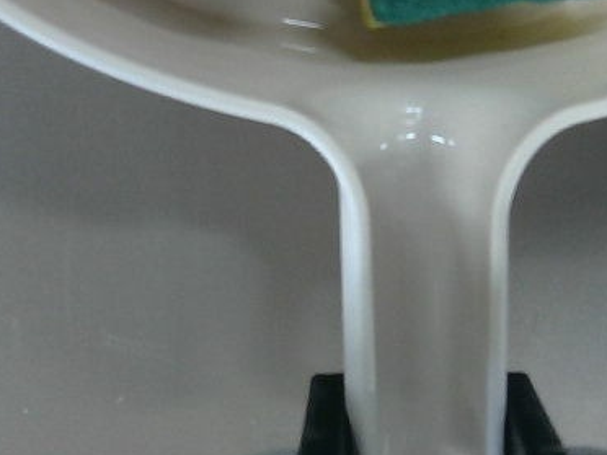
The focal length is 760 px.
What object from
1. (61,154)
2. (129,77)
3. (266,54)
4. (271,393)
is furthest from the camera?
(271,393)

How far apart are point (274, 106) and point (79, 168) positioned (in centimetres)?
9.3

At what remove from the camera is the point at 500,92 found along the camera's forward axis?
144 mm

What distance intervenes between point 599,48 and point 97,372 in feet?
0.540

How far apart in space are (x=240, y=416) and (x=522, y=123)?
140 mm

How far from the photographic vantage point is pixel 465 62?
168mm

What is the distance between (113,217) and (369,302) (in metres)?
0.100

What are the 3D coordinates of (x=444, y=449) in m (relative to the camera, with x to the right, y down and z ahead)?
(0.027, 0.043, 0.145)

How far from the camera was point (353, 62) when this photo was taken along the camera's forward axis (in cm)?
17.5

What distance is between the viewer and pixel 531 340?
0.231 meters

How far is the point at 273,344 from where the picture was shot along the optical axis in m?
0.229

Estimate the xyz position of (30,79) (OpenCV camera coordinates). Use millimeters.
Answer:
(-70, -38, 203)

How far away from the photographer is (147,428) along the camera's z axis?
9.34 inches

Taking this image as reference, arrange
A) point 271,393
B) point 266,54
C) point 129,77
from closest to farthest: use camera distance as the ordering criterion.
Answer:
1. point 129,77
2. point 266,54
3. point 271,393

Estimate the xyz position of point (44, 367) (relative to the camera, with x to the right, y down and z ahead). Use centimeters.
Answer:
(-7.5, 4.1, 23.0)

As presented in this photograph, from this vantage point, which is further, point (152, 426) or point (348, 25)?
point (152, 426)

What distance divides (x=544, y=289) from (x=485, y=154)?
10.1 cm

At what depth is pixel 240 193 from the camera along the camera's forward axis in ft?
0.703

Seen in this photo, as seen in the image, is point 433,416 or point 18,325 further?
point 18,325

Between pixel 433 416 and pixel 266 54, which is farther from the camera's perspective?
pixel 266 54

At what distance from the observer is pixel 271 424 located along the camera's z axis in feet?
0.781

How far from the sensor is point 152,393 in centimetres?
23.3

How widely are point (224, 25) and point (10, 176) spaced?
75 millimetres
